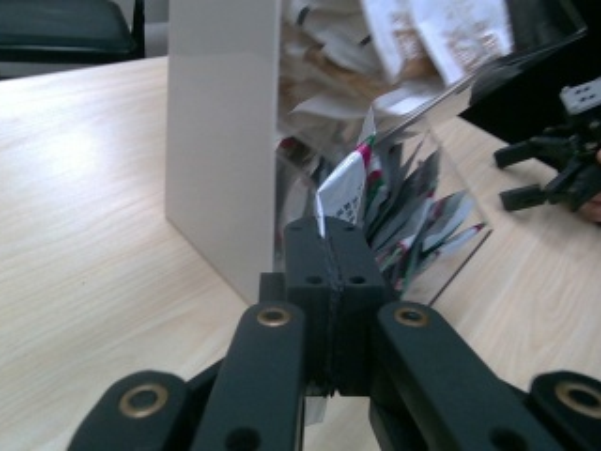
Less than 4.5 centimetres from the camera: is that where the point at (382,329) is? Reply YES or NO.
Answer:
NO
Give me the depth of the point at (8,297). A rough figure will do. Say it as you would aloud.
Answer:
twenty-four centimetres
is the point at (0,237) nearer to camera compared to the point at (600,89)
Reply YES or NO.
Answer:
YES
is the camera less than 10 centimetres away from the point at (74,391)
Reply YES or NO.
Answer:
NO
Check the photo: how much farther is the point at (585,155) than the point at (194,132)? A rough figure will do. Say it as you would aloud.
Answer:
nineteen centimetres
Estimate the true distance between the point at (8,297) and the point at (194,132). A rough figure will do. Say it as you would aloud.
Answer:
fifteen centimetres
